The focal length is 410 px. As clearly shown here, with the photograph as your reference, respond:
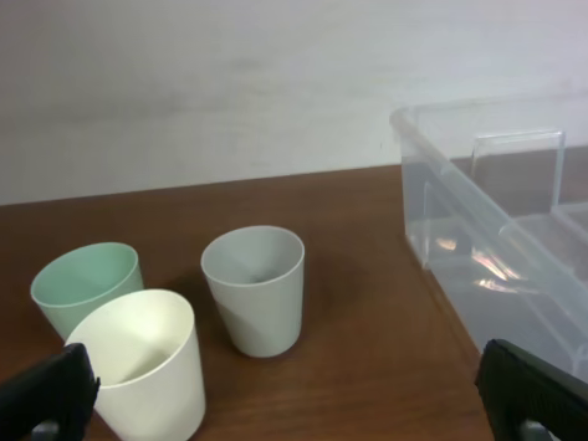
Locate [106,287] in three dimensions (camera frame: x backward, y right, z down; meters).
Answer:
(-0.343, -0.161, 0.058)

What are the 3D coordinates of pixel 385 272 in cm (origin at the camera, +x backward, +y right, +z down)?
(-39.8, 9.0, 5.1)

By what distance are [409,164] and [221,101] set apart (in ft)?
1.043

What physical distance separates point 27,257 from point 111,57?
287 millimetres

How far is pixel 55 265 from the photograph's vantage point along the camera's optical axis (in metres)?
0.311

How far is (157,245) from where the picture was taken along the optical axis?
0.488m

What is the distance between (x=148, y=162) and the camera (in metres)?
0.617

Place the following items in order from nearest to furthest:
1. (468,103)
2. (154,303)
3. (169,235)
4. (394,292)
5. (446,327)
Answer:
(154,303), (446,327), (394,292), (468,103), (169,235)

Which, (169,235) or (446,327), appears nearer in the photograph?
(446,327)

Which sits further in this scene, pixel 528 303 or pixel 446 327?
pixel 446 327

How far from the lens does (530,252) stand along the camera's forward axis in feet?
0.638

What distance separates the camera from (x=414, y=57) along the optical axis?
562mm

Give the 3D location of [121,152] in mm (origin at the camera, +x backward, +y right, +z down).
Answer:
(-609, -263, -104)

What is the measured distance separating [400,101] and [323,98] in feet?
0.369

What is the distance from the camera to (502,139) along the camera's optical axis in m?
0.418

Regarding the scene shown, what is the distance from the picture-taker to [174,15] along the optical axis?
0.530 metres

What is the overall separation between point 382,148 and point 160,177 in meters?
0.345

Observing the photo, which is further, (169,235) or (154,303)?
(169,235)

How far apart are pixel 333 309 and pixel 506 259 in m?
0.170

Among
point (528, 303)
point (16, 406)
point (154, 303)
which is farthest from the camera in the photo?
point (154, 303)

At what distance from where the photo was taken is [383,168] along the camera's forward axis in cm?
61.9

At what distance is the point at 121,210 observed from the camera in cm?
58.4

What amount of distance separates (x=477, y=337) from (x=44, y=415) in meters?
0.299
